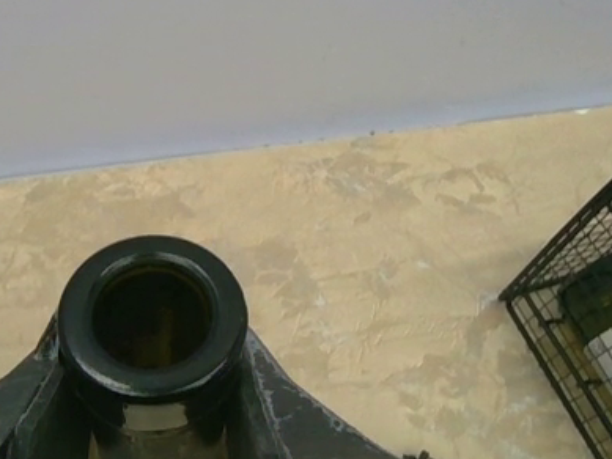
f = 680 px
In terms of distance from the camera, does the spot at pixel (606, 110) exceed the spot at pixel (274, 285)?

Yes

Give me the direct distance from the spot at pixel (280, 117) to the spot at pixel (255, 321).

Best guess: 15.1 centimetres.

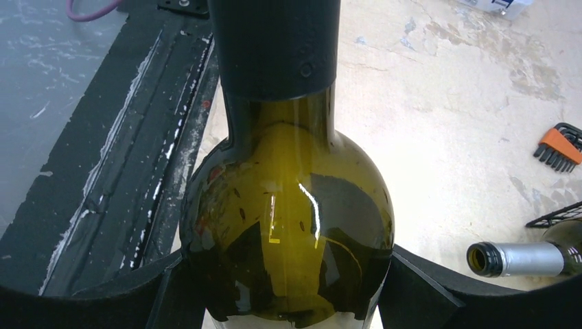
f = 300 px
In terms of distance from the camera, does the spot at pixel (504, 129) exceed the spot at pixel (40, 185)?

Yes

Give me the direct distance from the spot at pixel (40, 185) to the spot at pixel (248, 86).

Best guess: 30.6 centimetres.

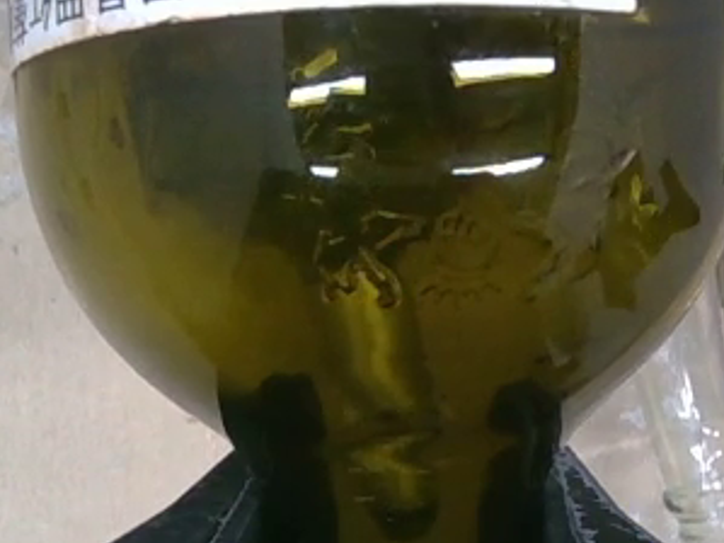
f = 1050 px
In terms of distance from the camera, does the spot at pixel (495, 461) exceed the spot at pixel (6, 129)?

No

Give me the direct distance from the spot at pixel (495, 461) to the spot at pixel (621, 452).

Best guess: 26.8 centimetres.

